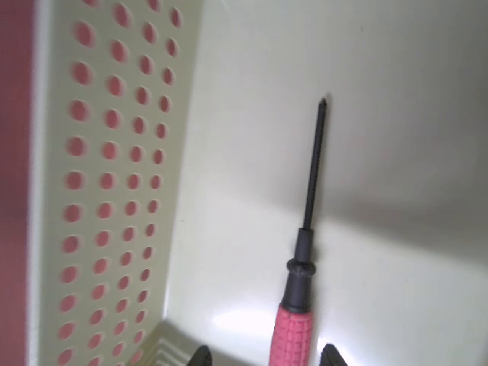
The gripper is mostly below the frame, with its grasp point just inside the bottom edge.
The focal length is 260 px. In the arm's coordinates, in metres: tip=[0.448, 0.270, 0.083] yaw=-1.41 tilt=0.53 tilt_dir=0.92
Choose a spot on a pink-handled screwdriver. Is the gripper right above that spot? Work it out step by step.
Pink-handled screwdriver: at (294, 321)
Where the gripper would land: (299, 305)
Offset right in the picture ≈ -0.002 m
Offset up in the picture ≈ -0.008 m
Picture right, in the arm's axes = (cos(yaw), sin(yaw)) = (cos(-1.41), sin(-1.41)) = (0.160, -0.987)
Picture up, in the arm's axes = (-sin(yaw), cos(yaw)) = (0.987, 0.160)
Move = offset right × picture right + offset up × picture up = -0.002 × (0.160, -0.987) + (-0.008) × (0.987, 0.160) = (-0.008, 0.001) m
New position = tip + move = (0.448, 0.270) + (-0.008, 0.001) = (0.440, 0.271) m
Length of the move = √((-0.008)² + 0.001²) = 0.008 m
Lined up (within 0.02 m)? 0.008 < 0.02, so yes
